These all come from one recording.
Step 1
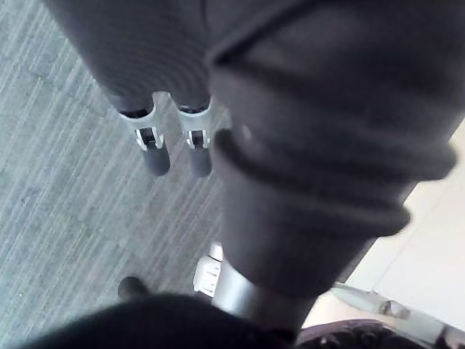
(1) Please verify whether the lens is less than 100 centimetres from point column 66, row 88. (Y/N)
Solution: Y
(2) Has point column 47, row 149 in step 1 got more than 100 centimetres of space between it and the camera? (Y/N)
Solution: N
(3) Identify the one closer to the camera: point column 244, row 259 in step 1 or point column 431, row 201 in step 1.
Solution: point column 244, row 259 in step 1
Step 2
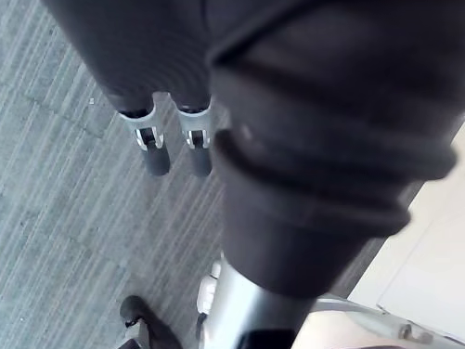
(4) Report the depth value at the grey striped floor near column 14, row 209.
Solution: 55.8 centimetres
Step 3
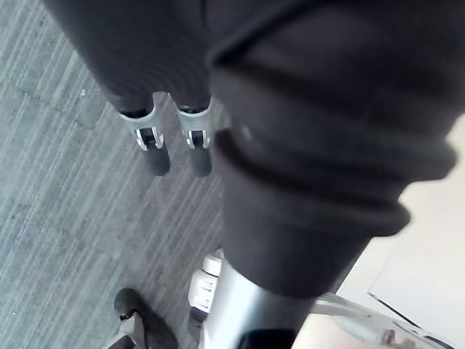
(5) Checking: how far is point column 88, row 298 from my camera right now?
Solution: 57.7 centimetres
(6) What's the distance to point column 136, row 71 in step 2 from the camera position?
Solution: 7.8 centimetres
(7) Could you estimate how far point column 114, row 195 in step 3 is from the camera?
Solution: 56.4 centimetres
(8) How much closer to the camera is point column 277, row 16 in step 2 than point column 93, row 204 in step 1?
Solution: 51.9 centimetres
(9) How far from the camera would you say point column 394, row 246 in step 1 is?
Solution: 53.5 centimetres
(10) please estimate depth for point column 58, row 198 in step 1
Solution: 56.5 centimetres
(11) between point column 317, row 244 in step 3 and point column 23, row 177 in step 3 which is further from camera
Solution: point column 23, row 177 in step 3
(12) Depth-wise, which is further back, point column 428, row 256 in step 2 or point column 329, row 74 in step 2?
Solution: point column 428, row 256 in step 2
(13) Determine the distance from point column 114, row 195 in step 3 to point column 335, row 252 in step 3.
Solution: 56.1 centimetres
